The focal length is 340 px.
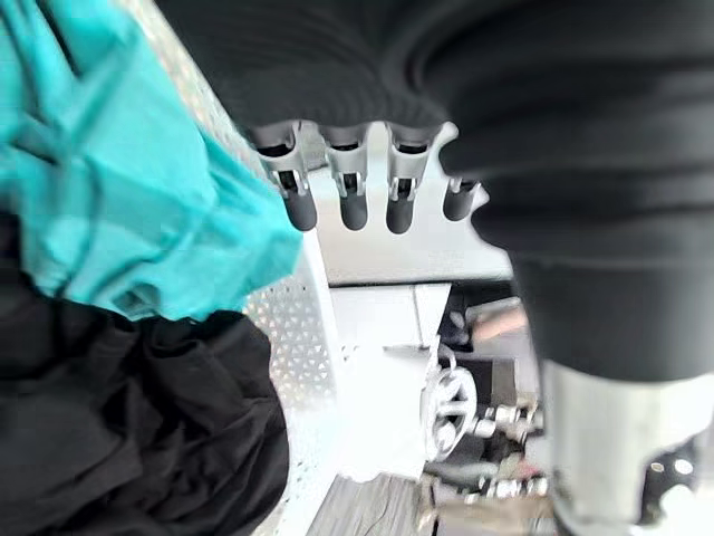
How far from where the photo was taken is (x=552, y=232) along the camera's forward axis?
0.067 m

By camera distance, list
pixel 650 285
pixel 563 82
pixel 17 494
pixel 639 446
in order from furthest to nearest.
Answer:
1. pixel 17 494
2. pixel 639 446
3. pixel 650 285
4. pixel 563 82

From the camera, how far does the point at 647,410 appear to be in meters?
0.095

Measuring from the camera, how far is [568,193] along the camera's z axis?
63 millimetres

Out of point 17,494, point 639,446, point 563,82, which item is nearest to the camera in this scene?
point 563,82

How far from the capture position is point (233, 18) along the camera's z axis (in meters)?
0.066

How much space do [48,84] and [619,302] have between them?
24.3 cm

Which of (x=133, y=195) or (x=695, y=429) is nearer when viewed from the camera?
(x=695, y=429)

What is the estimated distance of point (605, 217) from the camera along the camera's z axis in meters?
0.061

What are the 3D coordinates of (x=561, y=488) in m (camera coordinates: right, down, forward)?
(0.077, 0.082, 0.133)

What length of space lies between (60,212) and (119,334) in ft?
0.228

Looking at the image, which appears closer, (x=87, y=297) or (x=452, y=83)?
(x=452, y=83)

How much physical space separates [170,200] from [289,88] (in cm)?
14.7

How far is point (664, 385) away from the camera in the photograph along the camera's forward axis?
0.293 feet

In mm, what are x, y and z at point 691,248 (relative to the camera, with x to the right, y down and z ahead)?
(58, -5, 60)

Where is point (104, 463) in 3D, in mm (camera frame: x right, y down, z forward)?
(-133, 94, 171)

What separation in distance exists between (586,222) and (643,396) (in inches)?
2.52

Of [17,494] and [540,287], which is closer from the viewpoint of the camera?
[540,287]

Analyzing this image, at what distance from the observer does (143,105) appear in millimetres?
186

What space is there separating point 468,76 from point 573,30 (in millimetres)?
17

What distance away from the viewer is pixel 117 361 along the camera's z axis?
19.4 centimetres

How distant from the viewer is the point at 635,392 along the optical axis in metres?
0.093

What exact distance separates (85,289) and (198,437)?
0.119m
